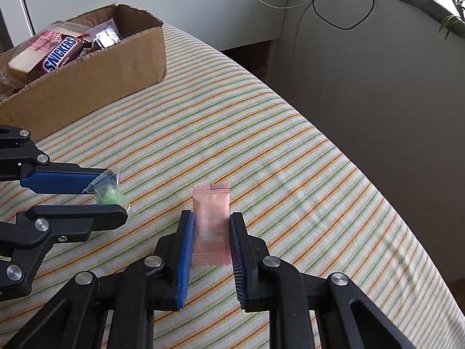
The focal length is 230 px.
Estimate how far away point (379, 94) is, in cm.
39.0
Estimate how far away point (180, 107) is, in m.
0.20
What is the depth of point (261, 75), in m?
0.71
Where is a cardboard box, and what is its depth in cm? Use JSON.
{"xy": [94, 81], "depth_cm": 16.8}
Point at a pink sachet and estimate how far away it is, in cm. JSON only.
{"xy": [210, 198], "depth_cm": 12.7}
